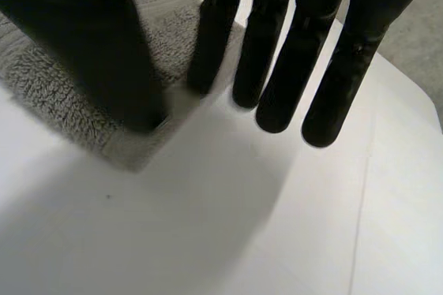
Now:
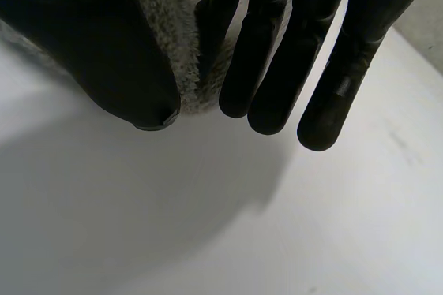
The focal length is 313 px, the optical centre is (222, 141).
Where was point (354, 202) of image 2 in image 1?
[196, 126]
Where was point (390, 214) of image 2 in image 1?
[241, 136]
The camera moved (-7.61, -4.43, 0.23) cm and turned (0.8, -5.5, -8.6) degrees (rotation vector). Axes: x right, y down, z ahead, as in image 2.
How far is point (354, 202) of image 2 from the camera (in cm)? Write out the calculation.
In image 1: (196, 126)
Lens distortion: small
Corrected for the turn = (196, 126) rotated by (-0.8, 5.5, 8.6) degrees = (228, 129)
Disparity in x = 228 - 354 = -126 px
Pixels from centre = 228 - 222 = 6 px
Depth = (focal length · move right - pixels from centre · move ahead) / disparity = (313 · (-7.61) - 6 · 0.23) / (-126) = (-2381.93 - 1.38) / (-126) = -2383.31 / (-126) = 18.9 cm
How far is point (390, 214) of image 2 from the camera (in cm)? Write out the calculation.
In image 1: (241, 136)
Lens distortion: small
Corrected for the turn = (241, 136) rotated by (-0.8, 5.5, 8.6) degrees = (272, 146)
Disparity in x = 272 - 390 = -118 px
Pixels from centre = 272 - 222 = 50 px
Depth = (focal length · move right - pixels from centre · move ahead) / disparity = (313 · (-7.61) - 50 · 0.23) / (-118) = (-2381.93 - 11.5) / (-118) = -2393.43 / (-118) = 20.3 cm
